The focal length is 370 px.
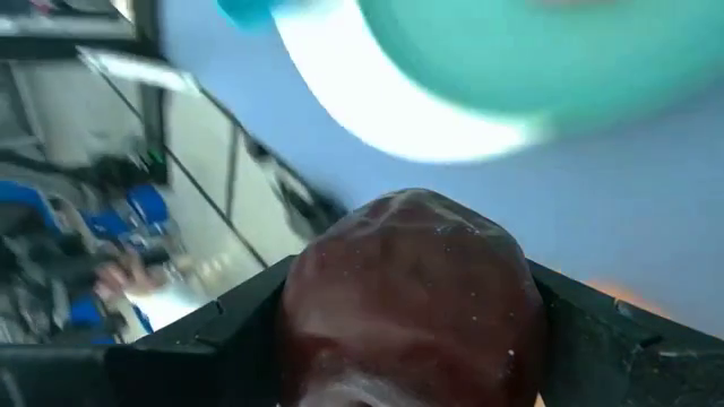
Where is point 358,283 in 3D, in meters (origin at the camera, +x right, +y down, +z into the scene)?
(-0.001, 0.015, 0.070)

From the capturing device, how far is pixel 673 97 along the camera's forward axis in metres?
0.181

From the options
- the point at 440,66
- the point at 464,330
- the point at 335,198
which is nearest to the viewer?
the point at 464,330

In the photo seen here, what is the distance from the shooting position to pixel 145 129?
2.219 ft

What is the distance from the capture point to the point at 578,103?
193 mm

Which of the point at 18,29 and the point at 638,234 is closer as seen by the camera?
the point at 638,234

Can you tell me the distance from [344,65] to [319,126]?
0.244ft

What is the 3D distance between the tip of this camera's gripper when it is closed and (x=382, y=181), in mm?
237

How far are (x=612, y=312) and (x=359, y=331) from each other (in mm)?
48

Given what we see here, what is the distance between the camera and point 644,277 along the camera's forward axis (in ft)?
0.706

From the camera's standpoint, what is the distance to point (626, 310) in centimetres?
6.9

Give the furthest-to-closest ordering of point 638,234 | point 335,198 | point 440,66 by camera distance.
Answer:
point 335,198, point 440,66, point 638,234

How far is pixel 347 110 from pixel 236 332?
0.301m

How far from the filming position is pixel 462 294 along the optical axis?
6.8cm

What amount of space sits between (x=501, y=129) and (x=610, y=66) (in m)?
0.074

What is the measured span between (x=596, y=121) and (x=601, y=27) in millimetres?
50

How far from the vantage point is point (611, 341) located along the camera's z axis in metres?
0.063

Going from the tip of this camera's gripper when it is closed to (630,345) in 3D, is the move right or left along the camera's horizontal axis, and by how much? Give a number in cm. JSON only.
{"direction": "right", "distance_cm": 3.3}

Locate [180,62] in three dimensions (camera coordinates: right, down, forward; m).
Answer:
(-0.289, -0.225, 0.572)

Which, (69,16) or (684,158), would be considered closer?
(684,158)

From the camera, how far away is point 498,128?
0.816 feet

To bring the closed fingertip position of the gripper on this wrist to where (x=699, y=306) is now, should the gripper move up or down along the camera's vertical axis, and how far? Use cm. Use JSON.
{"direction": "down", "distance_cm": 3.8}

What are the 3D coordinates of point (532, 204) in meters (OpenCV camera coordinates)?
(0.115, -0.001, 0.249)

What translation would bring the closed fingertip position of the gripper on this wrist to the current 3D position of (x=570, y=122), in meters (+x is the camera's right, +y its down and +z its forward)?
(0.105, -0.065, 0.094)

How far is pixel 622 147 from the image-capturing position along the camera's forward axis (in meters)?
0.203

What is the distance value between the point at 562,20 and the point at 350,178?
0.227 metres

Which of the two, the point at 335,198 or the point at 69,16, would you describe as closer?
the point at 335,198
